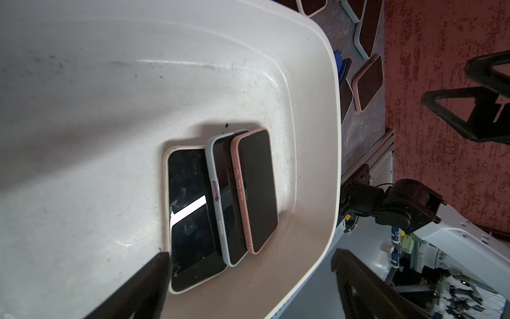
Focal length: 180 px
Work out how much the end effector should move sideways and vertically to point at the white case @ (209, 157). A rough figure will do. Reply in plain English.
44 millimeters left and 6 millimeters up should do it.

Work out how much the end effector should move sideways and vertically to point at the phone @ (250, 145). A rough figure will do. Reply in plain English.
3 millimeters left and 4 millimeters up should do it.

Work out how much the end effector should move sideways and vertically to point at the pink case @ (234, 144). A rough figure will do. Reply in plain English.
21 millimeters left and 12 millimeters up should do it.

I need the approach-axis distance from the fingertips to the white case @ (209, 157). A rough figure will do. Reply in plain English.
Approx. 100 millimeters.

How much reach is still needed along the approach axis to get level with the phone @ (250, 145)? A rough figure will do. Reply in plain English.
Roughly 136 millimeters ahead of the tips.

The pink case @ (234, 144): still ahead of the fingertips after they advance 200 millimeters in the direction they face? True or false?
false

